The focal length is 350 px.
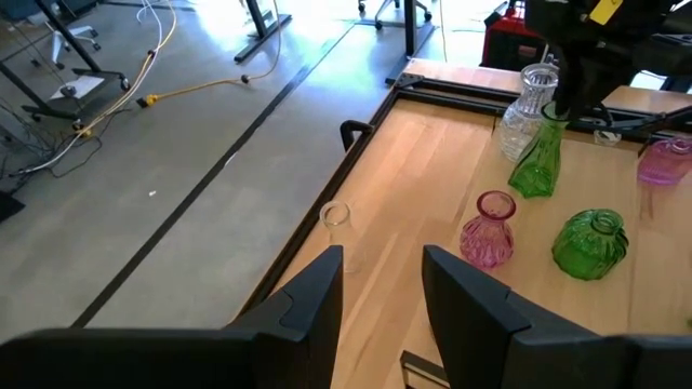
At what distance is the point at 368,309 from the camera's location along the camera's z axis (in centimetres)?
57.1

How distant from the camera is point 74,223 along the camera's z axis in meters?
2.057

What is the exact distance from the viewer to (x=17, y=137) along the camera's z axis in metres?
2.564

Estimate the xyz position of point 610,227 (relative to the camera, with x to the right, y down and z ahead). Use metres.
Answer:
(0.270, 0.030, 0.358)

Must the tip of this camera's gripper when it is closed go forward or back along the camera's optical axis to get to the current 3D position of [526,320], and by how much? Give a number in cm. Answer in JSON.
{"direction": "back", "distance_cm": 4.8}

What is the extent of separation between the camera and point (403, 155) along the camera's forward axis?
76.7 centimetres

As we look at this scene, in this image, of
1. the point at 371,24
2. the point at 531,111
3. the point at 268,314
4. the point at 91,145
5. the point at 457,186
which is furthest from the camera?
the point at 371,24

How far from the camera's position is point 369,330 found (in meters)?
0.550

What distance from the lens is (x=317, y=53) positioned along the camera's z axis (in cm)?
274.6

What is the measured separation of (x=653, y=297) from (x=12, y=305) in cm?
253.2

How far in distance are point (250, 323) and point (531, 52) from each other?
227.9 centimetres

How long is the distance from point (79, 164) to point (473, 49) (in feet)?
9.372

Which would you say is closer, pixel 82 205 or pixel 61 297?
pixel 61 297

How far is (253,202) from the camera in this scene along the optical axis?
1.920 meters

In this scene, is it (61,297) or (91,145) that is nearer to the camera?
(61,297)

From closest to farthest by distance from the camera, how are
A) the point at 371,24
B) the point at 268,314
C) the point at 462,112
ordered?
the point at 268,314, the point at 462,112, the point at 371,24

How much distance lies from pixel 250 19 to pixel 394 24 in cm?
142.7

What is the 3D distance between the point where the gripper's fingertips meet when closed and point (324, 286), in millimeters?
38

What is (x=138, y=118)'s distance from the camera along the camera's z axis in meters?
2.619

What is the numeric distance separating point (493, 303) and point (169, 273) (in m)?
1.932

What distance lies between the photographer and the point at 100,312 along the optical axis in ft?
5.432

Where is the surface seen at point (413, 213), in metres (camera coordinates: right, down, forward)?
(0.123, 0.030, 0.669)

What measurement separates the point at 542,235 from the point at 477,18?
2.736 metres

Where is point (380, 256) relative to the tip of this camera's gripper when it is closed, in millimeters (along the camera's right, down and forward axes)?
(45, 86, 516)

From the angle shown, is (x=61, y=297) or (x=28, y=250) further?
(x=28, y=250)

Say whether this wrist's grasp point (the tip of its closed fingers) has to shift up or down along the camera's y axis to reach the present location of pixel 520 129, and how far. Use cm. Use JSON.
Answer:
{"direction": "up", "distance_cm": 11.3}

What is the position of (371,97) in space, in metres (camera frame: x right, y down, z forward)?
(0.145, -0.658, 2.297)
